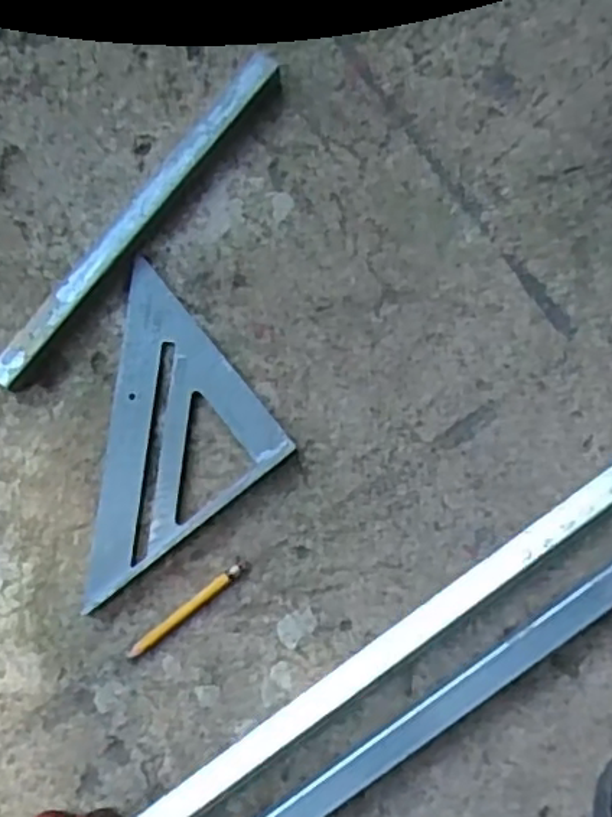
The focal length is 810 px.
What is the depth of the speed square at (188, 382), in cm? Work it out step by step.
Opposite edges: (81, 612), (292, 442)
Physical span across the view ~ 18.7 cm
Apparent span = sqrt((292 - 81)**2 + (612 - 442)**2) = 271 px
Distance from the camera = focal length * physical span / apparent span = 810 * 18.7 / 271 = 55.9 cm
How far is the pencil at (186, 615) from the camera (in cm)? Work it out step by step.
Opposite edges: (127, 658), (244, 564)
Physical span across the view ~ 10.1 cm
Apparent span = sqrt((244 - 127)**2 + (658 - 564)**2) = 150 px
Distance from the camera = focal length * physical span / apparent span = 810 * 10.1 / 150 = 54.5 cm
